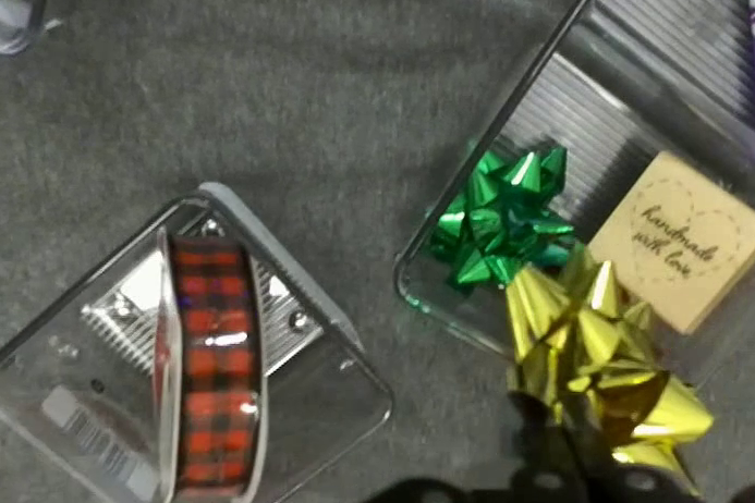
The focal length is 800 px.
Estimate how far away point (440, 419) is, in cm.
36.6
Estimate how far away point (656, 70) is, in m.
0.29
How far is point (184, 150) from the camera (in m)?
0.31
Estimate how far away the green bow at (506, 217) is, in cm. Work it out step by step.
True span ≈ 4.6 cm
Opposite edges: (437, 226), (555, 212)
Span in pixels = √((555 − 437)² + (226 − 212)²) = 119 px
Distance from the camera = focal length × true span / span in pixels = 800 × 4.6 / 119 = 30.9 cm
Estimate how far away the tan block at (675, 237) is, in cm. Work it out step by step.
True span ≈ 5.3 cm
Opposite edges: (624, 197), (734, 285)
Span in pixels = √((734 − 624)² + (285 − 197)²) = 141 px
Distance from the camera = focal length × true span / span in pixels = 800 × 5.3 / 141 = 30.1 cm
